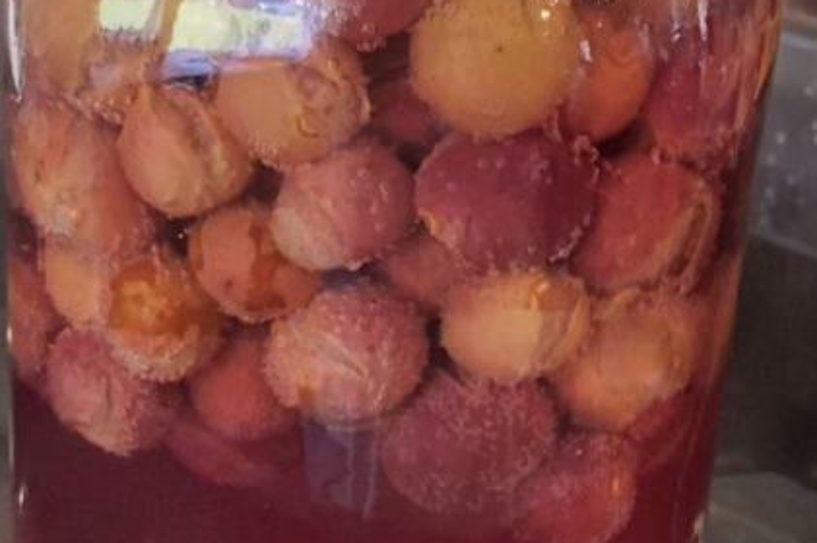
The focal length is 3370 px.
[INFO] grip width for the grape at (x=507, y=196): 0.020m.
